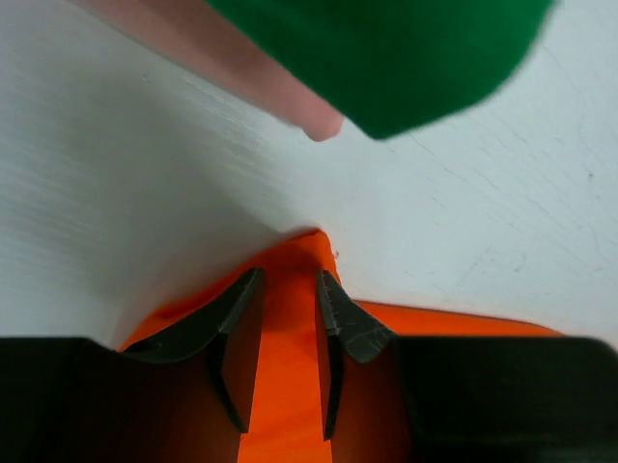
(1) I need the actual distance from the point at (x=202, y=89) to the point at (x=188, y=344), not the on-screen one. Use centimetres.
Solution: 8.0
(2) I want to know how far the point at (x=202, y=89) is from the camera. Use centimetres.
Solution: 11.7
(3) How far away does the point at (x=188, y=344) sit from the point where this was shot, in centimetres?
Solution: 7.6
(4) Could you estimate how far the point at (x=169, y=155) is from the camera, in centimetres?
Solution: 12.6
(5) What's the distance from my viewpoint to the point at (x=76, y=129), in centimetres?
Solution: 11.4
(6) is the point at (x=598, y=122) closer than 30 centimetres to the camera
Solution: Yes
